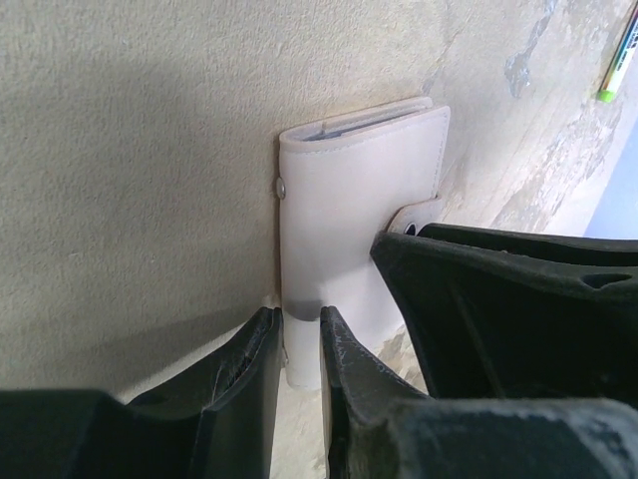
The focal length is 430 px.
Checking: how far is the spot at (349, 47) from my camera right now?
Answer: Roughly 0.132 metres.
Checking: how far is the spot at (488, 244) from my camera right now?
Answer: Roughly 0.145 metres.
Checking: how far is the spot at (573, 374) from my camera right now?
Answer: Roughly 0.104 metres.
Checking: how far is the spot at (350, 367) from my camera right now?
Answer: Roughly 0.088 metres.
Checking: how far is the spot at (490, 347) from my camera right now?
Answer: Roughly 0.123 metres.
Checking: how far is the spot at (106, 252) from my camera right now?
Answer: Roughly 0.105 metres.
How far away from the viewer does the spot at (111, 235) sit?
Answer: Roughly 0.104 metres.
